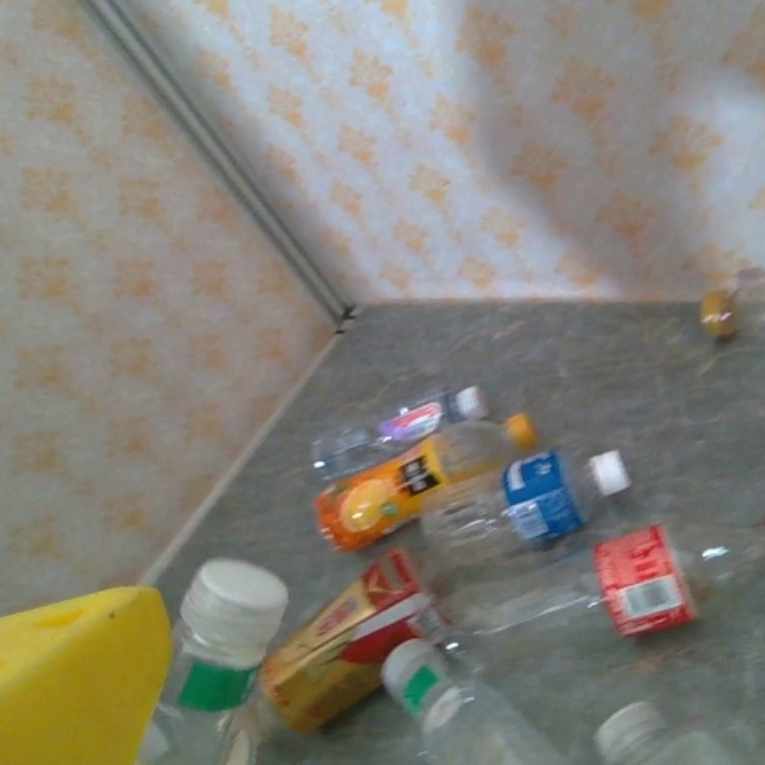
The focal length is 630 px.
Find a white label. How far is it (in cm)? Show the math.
Position in the image: (651, 597)
Opposite edges: (623, 605), (677, 589)
Span in the image = sqrt((677 - 623)**2 + (605 - 589)**2) = 56 px
Actual span ~ 3.4 cm
Distance = focal length * actual span / span in the image = 630 * 3.4 / 56 = 38.2 cm
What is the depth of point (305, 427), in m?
0.76
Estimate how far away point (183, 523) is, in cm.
81.0
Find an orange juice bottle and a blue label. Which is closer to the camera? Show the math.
Orange juice bottle: pixel (363, 505), depth ~ 54.2 cm
Blue label: pixel (541, 505), depth ~ 46.0 cm
Compare the depths: 46.0 < 54.2
Closer to the camera: blue label
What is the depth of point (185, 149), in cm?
77.0
